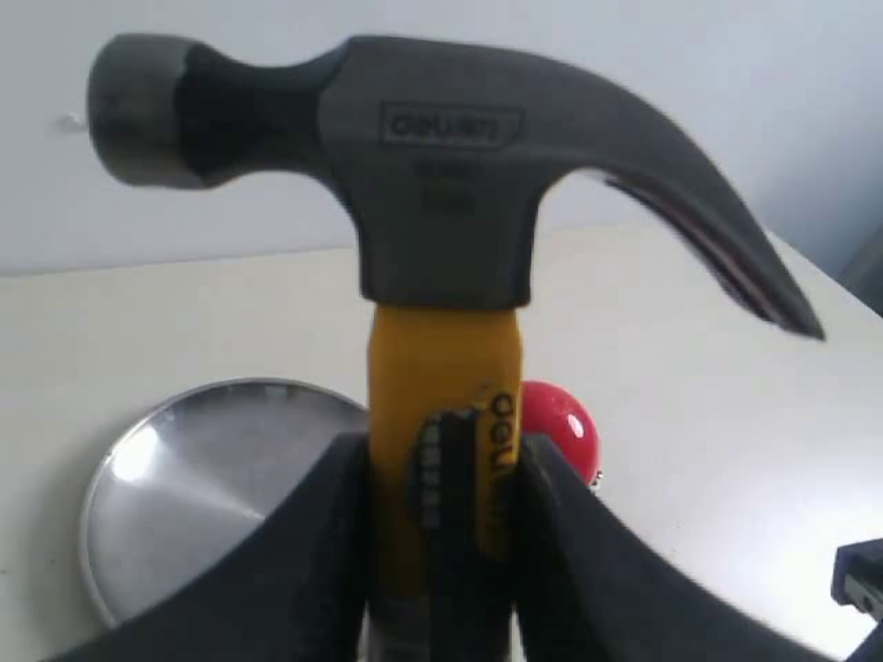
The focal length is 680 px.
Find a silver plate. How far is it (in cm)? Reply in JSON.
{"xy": [197, 472], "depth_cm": 42.4}
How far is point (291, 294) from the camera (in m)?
0.587
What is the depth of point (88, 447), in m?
0.420
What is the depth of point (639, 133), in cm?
9.0
